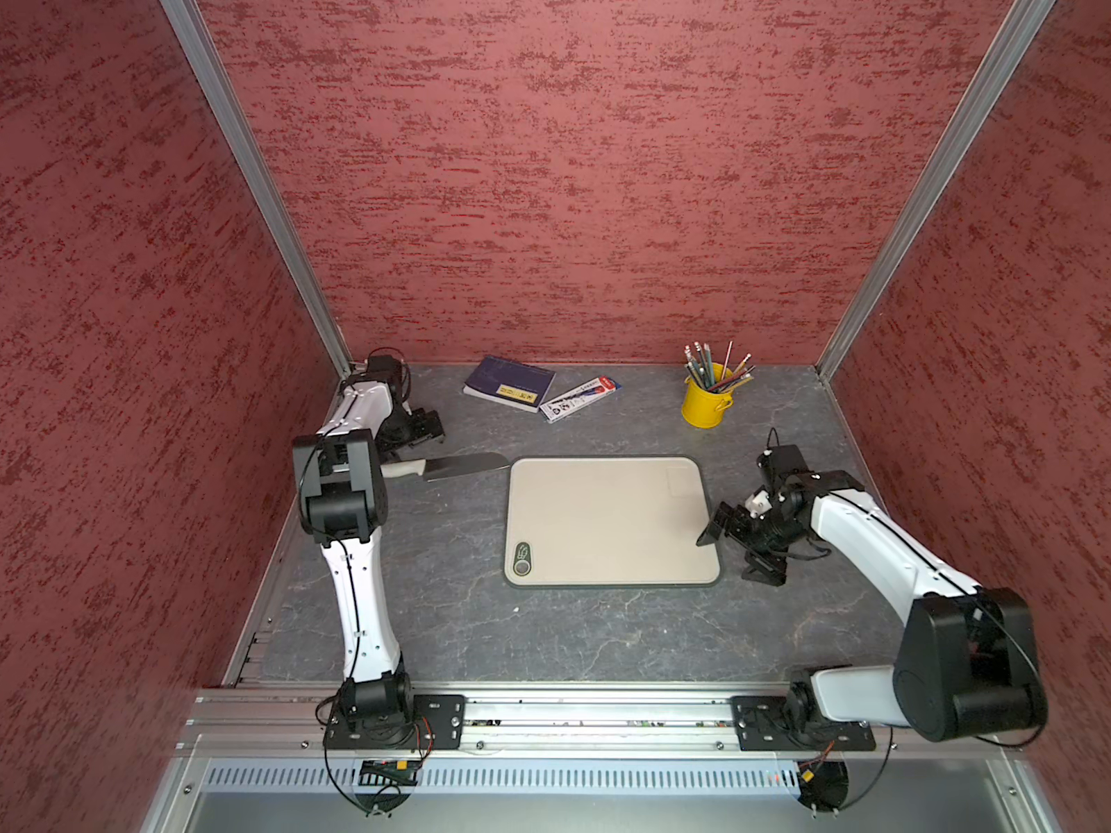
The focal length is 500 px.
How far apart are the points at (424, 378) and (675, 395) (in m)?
0.60
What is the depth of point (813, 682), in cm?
65.8
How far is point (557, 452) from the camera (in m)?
1.08
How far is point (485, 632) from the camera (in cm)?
84.4
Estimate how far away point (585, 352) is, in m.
1.24
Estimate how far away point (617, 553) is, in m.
0.93
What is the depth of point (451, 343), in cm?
122.0
